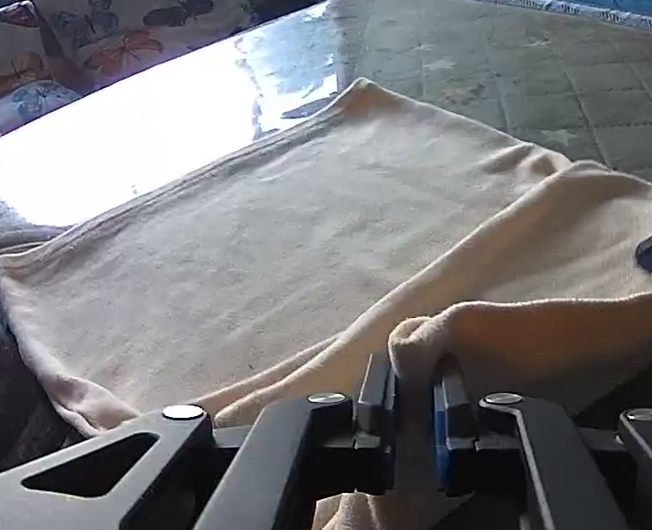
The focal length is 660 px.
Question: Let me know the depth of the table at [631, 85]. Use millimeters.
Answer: Around 410 millimeters

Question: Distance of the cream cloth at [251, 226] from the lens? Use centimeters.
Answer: Around 33.7 centimeters

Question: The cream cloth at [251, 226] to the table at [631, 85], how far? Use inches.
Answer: Around 11.1 inches

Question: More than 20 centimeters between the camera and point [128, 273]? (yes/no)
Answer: Yes

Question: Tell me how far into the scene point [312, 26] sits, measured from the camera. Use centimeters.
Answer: Around 64.9 centimeters

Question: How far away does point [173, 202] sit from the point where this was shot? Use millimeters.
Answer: Around 376 millimeters

